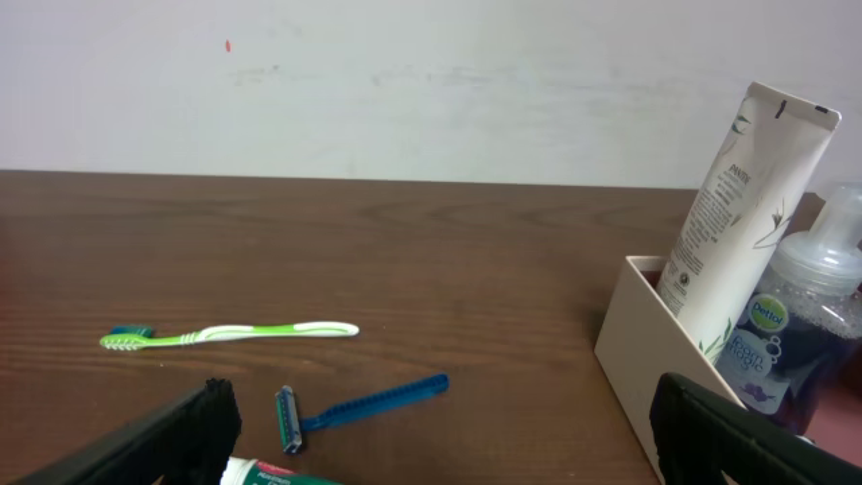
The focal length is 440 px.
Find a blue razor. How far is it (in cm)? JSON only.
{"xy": [360, 408], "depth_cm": 29.0}
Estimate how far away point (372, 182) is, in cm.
60.8
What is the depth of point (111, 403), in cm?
28.4
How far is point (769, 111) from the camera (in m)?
0.218
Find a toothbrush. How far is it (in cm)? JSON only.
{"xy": [129, 337], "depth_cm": 32.9}
